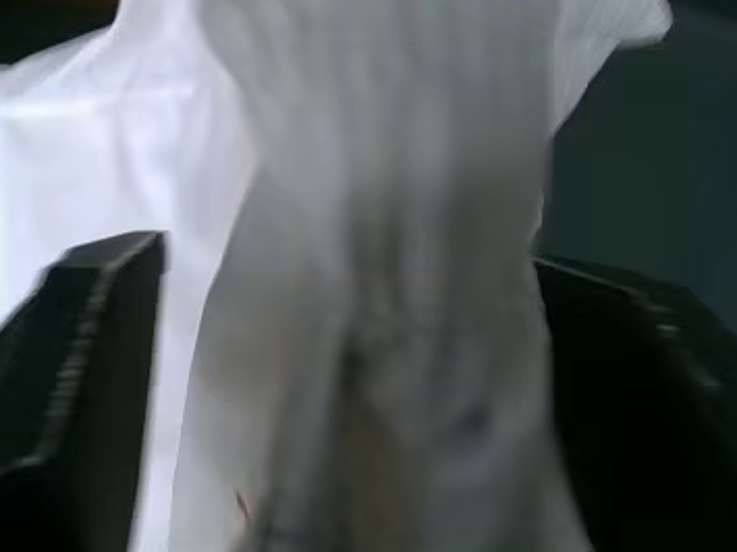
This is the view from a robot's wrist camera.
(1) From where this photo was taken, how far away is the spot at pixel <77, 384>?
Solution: 6.4 cm
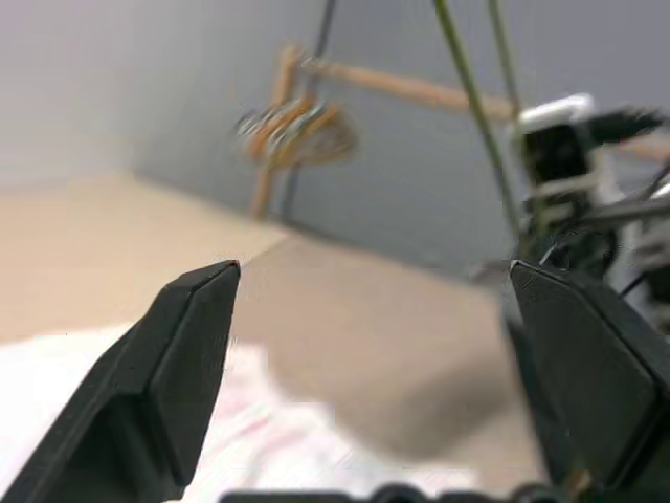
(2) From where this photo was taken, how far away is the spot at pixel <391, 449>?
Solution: 32.9 cm
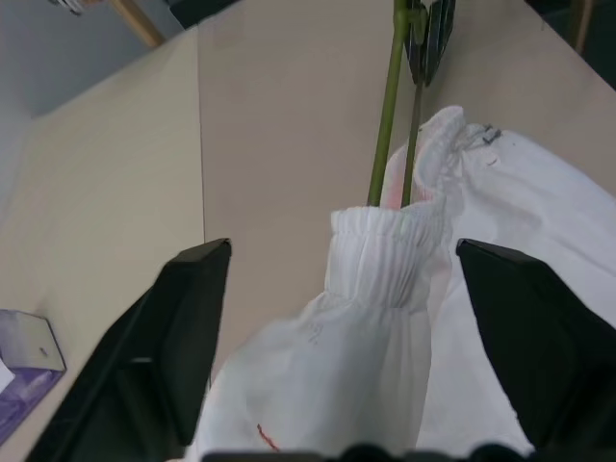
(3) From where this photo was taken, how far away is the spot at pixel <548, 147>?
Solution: 27.6 cm
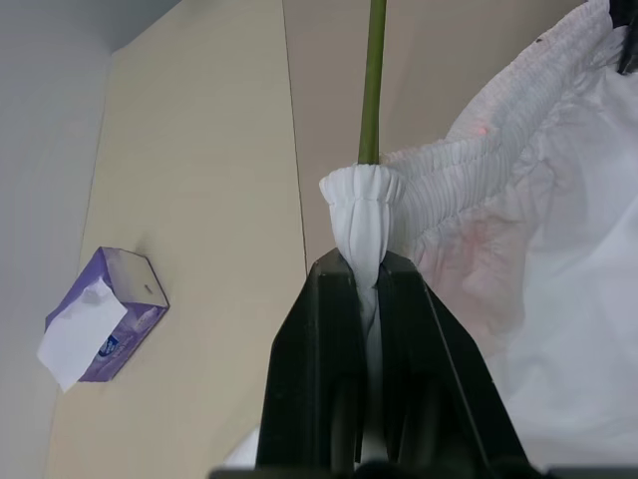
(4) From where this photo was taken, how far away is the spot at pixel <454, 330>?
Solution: 6.6 cm
